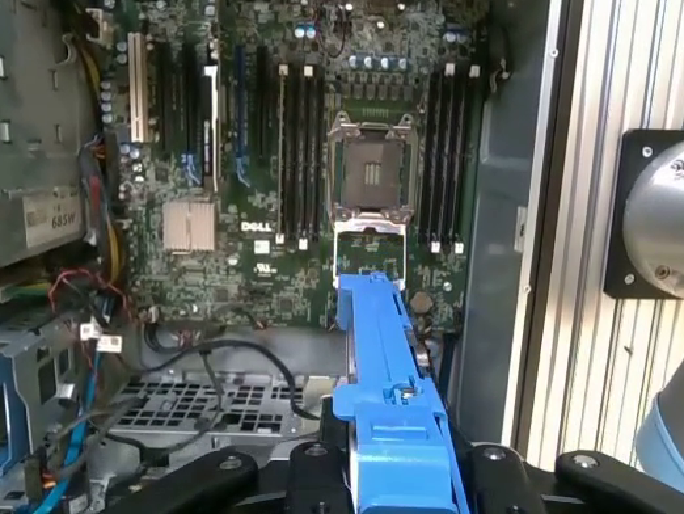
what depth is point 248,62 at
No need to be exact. ~44 cm
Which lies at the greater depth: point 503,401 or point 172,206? point 172,206
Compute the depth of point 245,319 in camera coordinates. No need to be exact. ~49 cm
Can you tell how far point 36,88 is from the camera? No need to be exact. ~36 cm
